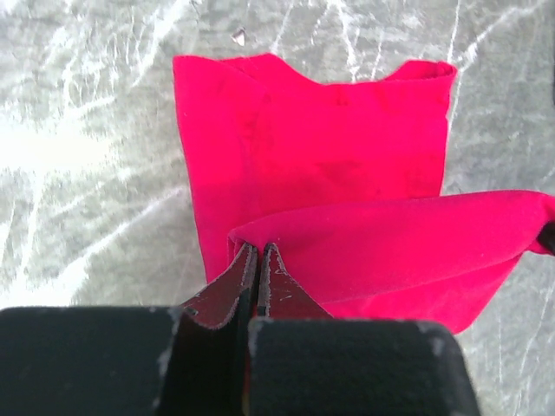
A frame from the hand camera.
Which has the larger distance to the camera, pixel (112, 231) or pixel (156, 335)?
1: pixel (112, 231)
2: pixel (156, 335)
1
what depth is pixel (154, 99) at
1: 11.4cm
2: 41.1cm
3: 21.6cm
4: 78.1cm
3
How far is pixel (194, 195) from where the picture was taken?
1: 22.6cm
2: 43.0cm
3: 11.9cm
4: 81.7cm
1
